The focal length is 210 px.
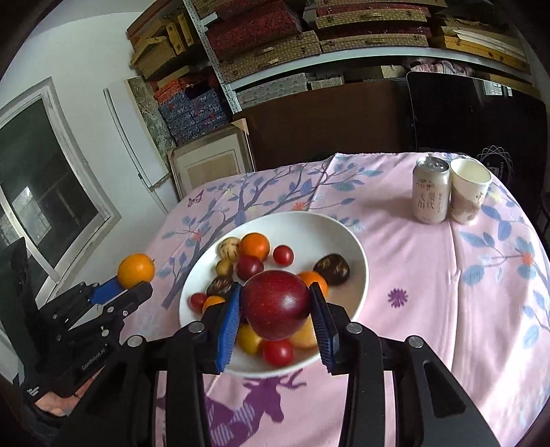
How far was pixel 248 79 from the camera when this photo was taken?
0.870 meters

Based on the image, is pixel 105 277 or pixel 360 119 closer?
pixel 360 119

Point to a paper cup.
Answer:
[468, 191]

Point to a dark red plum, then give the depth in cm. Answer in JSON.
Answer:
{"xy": [276, 304], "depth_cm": 10.2}

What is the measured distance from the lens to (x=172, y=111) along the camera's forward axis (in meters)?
1.159

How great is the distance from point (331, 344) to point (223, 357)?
0.041 metres

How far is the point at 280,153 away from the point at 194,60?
0.990 m

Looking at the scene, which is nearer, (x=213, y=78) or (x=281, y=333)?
(x=281, y=333)

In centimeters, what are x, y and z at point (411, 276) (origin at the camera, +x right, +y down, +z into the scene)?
(16.6, 5.2, 21.9)

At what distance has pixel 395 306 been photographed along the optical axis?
201 mm

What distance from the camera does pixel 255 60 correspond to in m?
0.773

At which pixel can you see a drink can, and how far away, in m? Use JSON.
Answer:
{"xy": [430, 192], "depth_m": 0.230}

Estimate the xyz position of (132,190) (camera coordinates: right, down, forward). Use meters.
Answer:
(-0.924, -0.283, 1.111)

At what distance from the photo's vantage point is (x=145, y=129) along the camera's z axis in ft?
3.651

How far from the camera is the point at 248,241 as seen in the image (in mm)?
303

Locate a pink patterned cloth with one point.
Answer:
(463,292)

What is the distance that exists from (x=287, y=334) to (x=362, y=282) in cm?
13.2

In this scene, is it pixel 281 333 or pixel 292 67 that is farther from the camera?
pixel 292 67

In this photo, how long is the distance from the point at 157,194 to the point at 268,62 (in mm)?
1088

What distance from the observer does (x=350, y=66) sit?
756 mm

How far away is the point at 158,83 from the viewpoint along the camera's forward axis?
1027mm

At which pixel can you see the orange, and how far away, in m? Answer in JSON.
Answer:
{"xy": [136, 270], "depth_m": 0.157}
